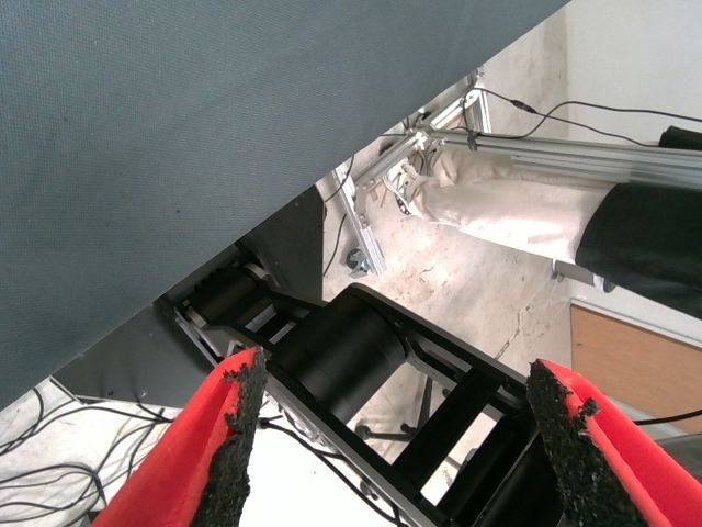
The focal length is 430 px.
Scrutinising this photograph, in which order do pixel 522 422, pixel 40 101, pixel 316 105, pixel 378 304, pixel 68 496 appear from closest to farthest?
pixel 40 101 → pixel 316 105 → pixel 522 422 → pixel 378 304 → pixel 68 496

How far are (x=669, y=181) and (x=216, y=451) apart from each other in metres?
1.055

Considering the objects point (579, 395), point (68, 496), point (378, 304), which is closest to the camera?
point (579, 395)

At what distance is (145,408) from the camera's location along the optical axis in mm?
811

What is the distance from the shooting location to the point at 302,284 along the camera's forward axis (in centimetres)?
95.8

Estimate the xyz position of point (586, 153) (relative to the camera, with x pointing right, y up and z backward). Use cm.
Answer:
(50.8, 25.5, -94.3)

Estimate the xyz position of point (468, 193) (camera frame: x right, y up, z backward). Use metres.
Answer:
(0.328, 0.219, -1.262)

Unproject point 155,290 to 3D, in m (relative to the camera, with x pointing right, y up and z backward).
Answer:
(-0.091, -0.010, -0.191)

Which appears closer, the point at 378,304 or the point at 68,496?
the point at 378,304

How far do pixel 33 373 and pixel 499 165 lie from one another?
119.1cm

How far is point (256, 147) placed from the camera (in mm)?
205

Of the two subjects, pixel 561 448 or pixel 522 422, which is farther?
pixel 522 422

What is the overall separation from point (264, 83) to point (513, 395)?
368 millimetres

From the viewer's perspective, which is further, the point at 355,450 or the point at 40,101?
the point at 355,450

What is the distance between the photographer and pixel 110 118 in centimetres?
16.2

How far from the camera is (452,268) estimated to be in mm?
1783

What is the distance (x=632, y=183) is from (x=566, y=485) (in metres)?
1.044

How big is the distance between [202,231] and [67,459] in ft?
3.684

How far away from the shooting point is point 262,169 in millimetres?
210

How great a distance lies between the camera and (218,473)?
0.069 m

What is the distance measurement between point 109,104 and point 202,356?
76.1cm

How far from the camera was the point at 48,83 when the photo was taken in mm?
148

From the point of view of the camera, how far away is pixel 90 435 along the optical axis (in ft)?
3.349
